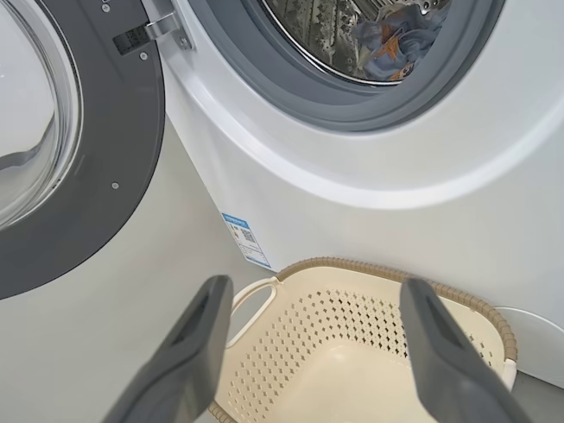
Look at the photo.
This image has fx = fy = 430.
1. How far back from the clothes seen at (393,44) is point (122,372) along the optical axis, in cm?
13.6
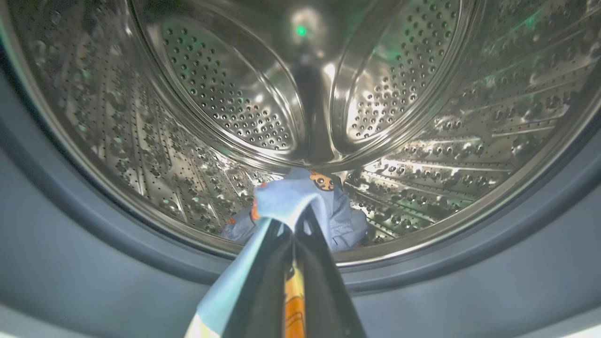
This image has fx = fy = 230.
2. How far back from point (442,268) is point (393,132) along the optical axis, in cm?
20.9
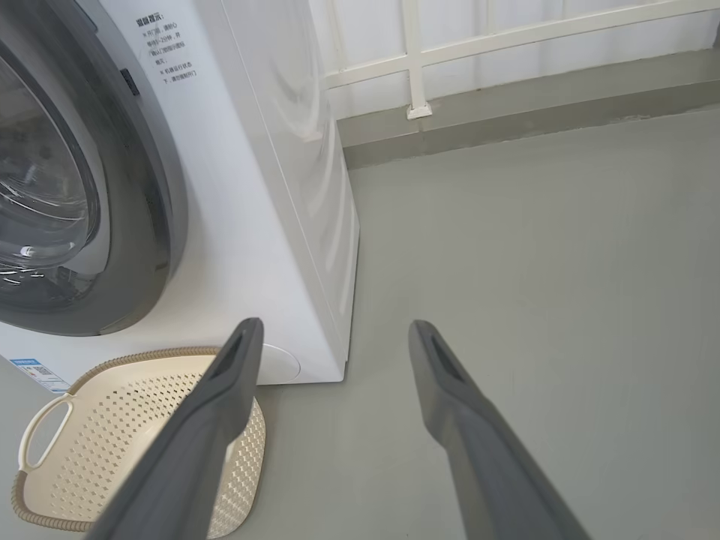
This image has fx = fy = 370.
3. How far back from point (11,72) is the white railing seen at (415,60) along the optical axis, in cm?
69.4
